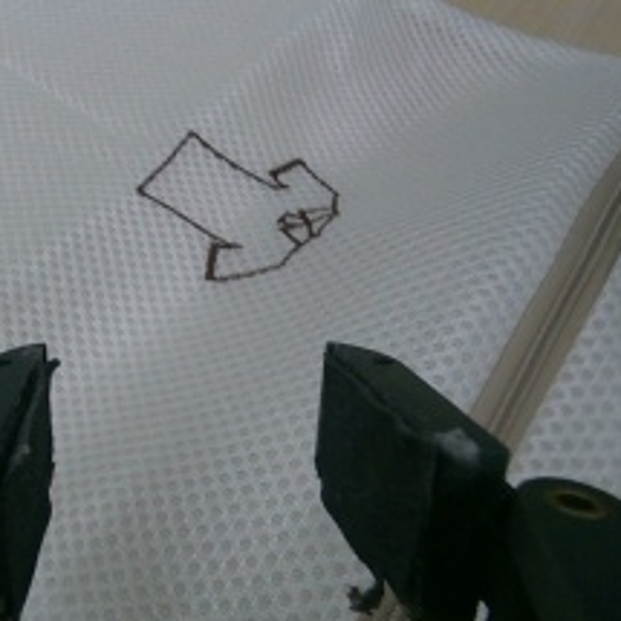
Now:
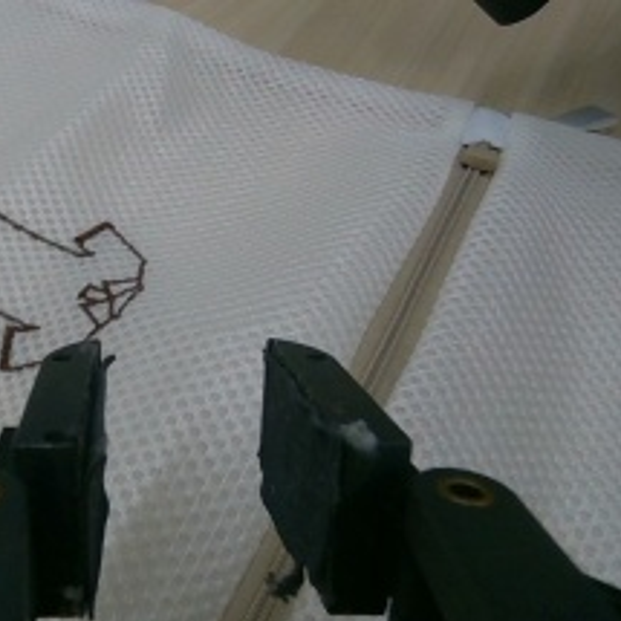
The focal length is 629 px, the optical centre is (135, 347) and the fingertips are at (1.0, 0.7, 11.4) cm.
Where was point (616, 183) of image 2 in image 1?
out of view
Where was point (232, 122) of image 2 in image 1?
[417, 73]
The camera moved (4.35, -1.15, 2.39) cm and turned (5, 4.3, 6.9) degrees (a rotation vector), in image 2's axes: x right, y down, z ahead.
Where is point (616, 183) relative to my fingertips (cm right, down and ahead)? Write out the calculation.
Same point in image 1: out of view, so can't triangulate
Depth by eye ≈ 20.9 cm
Right of the camera ≈ 16.2 cm
Down from the camera ≈ -5.5 cm
From the fingertips = (right, down, depth) - fingertips = (16.2, -5.5, 20.9) - (1.0, 0.7, 11.4) = (15.2, -6.2, 9.5) cm
Between the fingers? no
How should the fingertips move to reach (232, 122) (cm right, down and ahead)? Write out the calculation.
Same point in image 1: (417, 73)
Lens distortion: small
Corrected for the turn = (417, 73) rotated by (-5, -4.3, -6.9) degrees = (324, 116)
Disparity in x = 324 - 232 = 92 px
Pixels from centre = 324 - 135 = 189 px
Depth = (focal length * move right - pixels from centre * move ahead) / disparity = (629 * 4.35 - 189 * 2.39) / 92 = (2736.15 - 451.71) / 92 = 2284.44 / 92 = 24.8 cm
Right of the camera = (x - centre x) * depth / focal length = (232 - 135) * 24.8 / 629 = 3.8 cm
Down from the camera = (y - centre y) * depth / focal length = (122 - 347) * 24.8 / 629 = -8.9 cm
From the fingertips = (right, down, depth) - fingertips = (3.8, -8.9, 24.8) - (1.0, 0.7, 11.4) = (2.8, -9.6, 13.4) cm
Between the fingers? no
